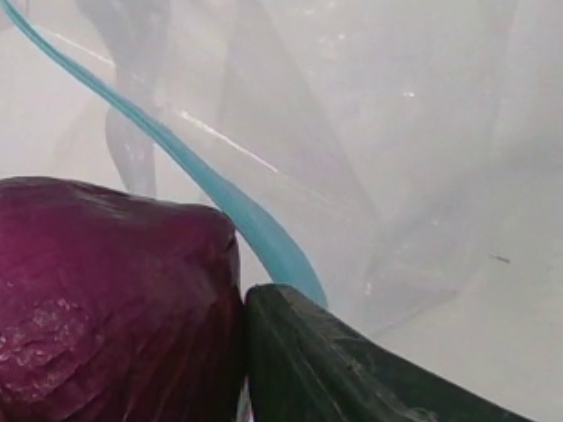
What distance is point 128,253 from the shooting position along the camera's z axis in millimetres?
122

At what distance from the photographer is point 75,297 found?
11.4 centimetres

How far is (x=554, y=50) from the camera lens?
37.6 cm

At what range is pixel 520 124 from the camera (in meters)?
0.377

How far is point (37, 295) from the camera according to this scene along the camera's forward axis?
0.114 meters

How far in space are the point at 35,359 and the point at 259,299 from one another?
0.134 feet

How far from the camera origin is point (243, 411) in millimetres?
134

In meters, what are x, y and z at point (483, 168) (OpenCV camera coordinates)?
(0.087, -0.019, 0.380)

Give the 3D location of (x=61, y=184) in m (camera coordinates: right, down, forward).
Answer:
(-0.039, -0.005, 0.135)

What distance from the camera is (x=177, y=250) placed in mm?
128

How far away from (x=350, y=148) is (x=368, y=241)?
4.7 cm

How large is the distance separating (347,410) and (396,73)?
32.4 centimetres

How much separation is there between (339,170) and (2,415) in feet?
0.980

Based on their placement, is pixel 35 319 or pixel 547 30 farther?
pixel 547 30

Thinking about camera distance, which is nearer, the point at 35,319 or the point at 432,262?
the point at 35,319

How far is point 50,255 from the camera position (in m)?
0.118

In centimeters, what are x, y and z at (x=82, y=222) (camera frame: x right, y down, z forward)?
(-3.2, 0.2, 12.4)

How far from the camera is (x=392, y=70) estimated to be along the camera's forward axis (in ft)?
1.327

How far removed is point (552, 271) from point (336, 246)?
0.090 m

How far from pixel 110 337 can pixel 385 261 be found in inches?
11.15
